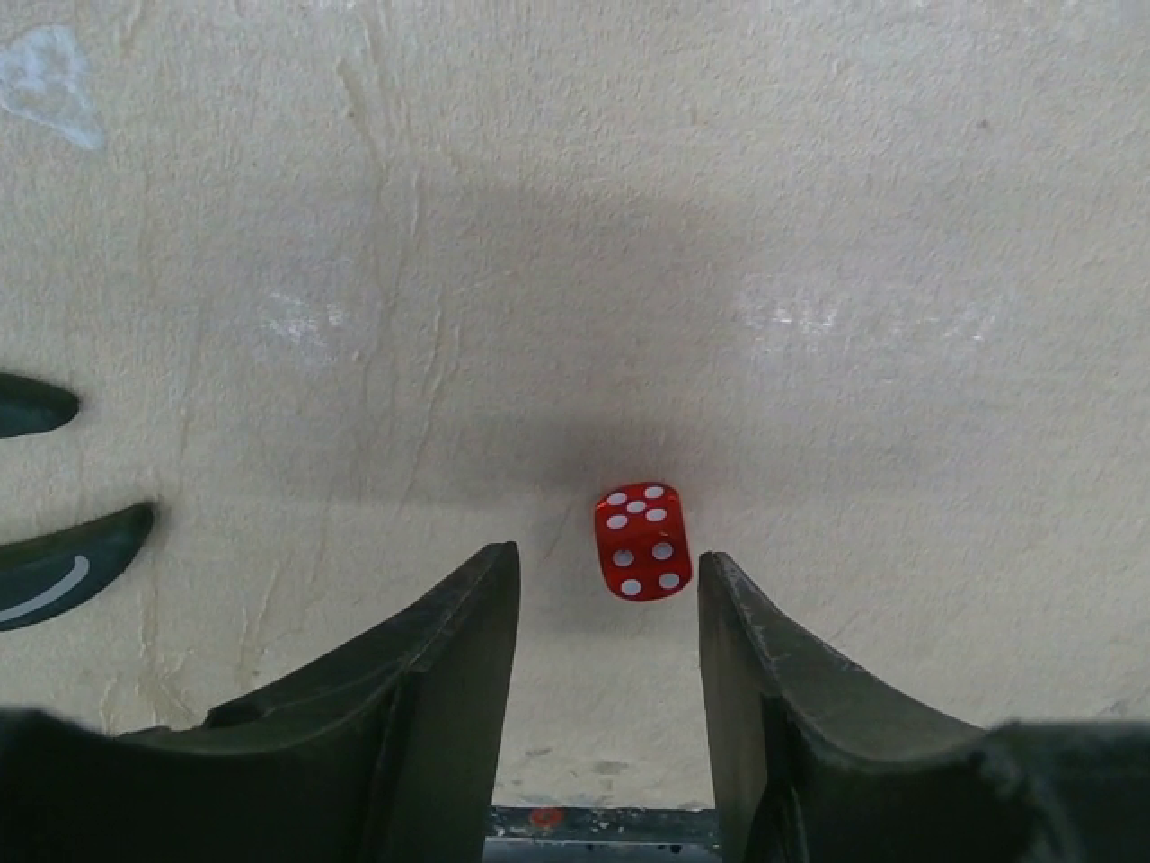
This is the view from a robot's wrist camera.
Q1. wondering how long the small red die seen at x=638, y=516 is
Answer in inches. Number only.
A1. 0.9

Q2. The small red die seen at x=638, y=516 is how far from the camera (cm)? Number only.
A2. 15.3

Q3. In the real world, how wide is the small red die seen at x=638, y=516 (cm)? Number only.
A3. 1.6

